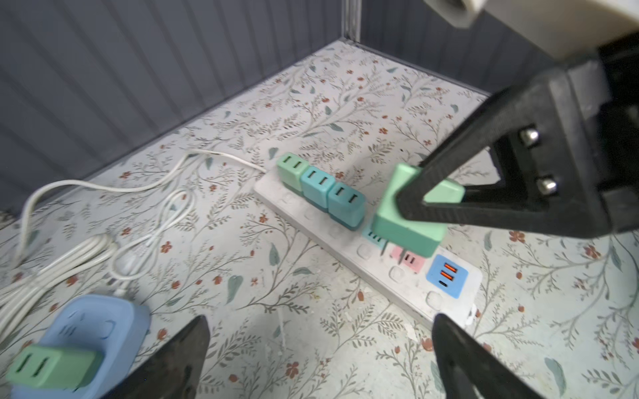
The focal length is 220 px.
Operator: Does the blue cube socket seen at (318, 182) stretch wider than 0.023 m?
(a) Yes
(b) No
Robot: a
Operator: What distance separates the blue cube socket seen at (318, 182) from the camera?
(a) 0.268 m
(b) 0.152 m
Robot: a
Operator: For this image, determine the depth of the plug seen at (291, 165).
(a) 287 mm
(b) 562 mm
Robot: a
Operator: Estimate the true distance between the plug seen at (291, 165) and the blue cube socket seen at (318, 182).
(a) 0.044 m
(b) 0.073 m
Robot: a
